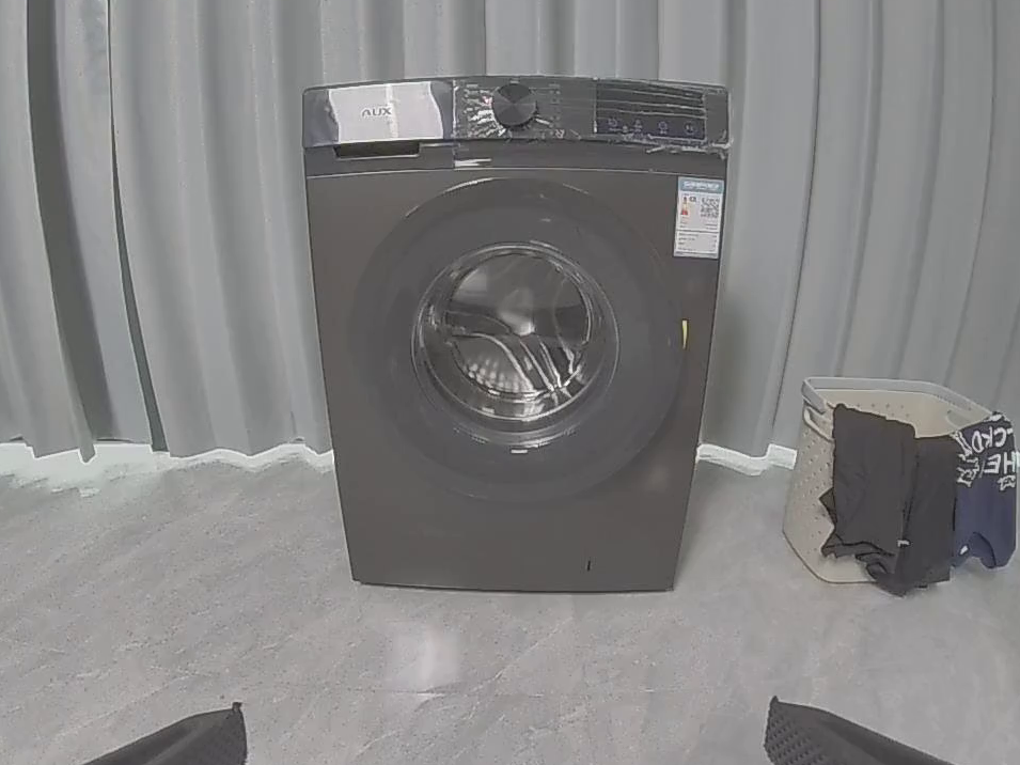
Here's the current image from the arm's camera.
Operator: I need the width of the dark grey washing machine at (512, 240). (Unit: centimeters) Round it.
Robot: 58 cm
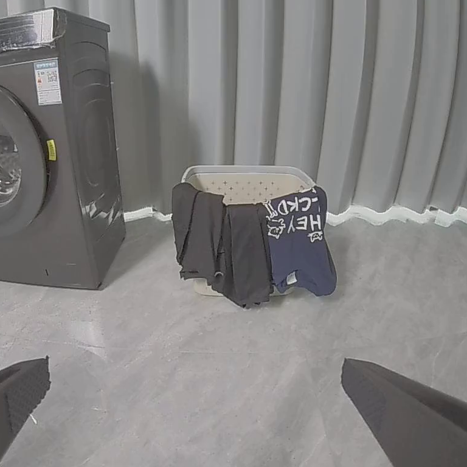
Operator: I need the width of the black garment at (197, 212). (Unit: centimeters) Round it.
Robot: 13 cm
